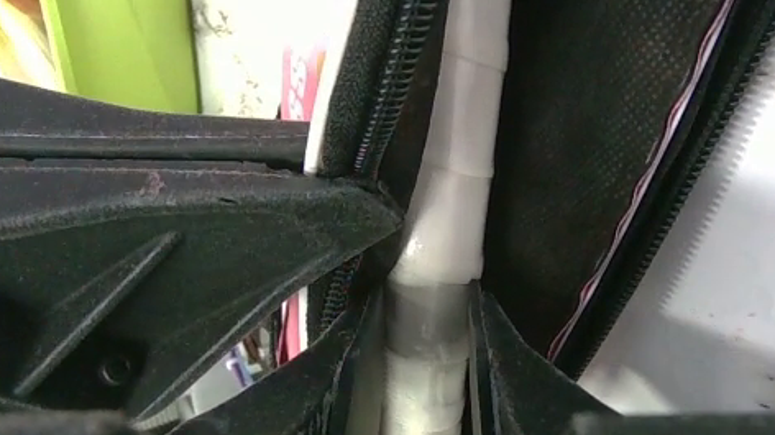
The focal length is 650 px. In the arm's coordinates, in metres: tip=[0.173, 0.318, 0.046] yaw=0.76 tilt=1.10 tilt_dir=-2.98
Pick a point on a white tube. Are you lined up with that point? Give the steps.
White tube: pixel (427, 327)
Spot straight below the gripper: (426, 308)
Offset right in the image ≈ 0.006 m
Offset up in the image ≈ -0.001 m
Image right, in the arm's axes = (cos(yaw), sin(yaw)) = (cos(0.76), sin(0.76)) = (0.725, 0.689)
Image up, in the arm's axes = (-sin(yaw), cos(yaw)) = (-0.689, 0.725)
Move = offset right × image right + offset up × image up = 0.006 × (0.725, 0.689) + (-0.001) × (-0.689, 0.725) = (0.005, 0.003) m
Target = tip + move = (0.173, 0.318) + (0.005, 0.003) = (0.178, 0.321) m
Distance to move = √(0.005² + 0.003²) = 0.006 m
Lined up (within 0.02 m)? 0.006 < 0.02, so yes
